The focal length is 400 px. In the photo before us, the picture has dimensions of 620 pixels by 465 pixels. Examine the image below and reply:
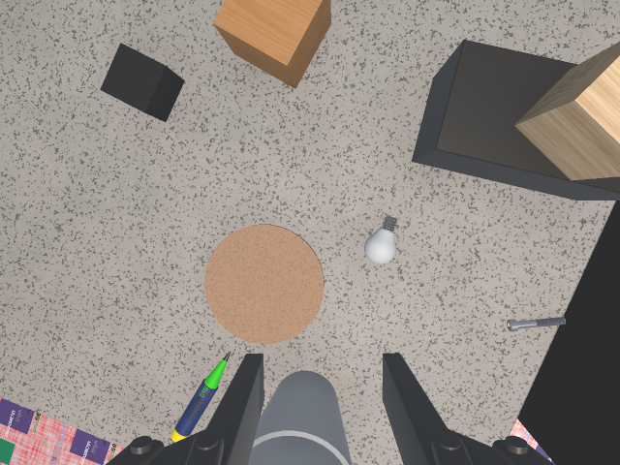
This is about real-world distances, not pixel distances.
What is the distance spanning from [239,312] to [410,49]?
24.1 centimetres

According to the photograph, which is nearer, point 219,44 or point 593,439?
point 219,44

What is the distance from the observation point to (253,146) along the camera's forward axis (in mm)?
317

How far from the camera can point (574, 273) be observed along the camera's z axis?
30.9 cm

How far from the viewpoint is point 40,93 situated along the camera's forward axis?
0.325 m

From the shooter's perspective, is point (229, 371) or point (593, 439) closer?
point (229, 371)

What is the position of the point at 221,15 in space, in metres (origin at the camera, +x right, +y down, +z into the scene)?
(-0.056, -0.138, 0.257)

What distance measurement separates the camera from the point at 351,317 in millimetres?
323

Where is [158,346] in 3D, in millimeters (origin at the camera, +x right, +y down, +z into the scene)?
(-126, 94, 336)

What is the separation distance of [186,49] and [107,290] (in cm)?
20.4

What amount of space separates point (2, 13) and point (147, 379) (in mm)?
317

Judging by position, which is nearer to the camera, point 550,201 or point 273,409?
point 273,409

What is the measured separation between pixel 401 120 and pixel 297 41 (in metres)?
0.100

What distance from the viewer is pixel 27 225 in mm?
335

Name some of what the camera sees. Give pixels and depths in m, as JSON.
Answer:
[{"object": "marker", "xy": [199, 402], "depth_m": 0.322}, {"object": "bolt", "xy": [534, 323], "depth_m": 0.307}, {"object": "box", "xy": [488, 117], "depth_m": 0.232}, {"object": "coaster", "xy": [263, 284], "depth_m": 0.321}, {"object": "block", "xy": [580, 119], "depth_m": 0.180}, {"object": "cup", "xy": [304, 417], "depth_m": 0.243}]

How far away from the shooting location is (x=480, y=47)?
22.9cm

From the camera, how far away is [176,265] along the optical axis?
32.9cm

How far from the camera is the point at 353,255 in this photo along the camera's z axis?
319 mm
